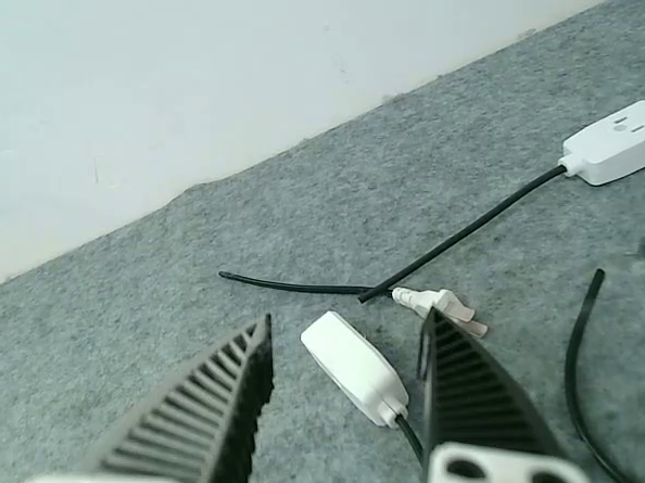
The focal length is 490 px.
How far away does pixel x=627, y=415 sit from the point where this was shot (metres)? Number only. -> 0.179
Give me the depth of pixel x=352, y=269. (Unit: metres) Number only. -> 0.289
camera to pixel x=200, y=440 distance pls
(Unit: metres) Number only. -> 0.082
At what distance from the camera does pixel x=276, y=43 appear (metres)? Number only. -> 0.377
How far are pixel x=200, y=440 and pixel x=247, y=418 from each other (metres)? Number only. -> 0.015
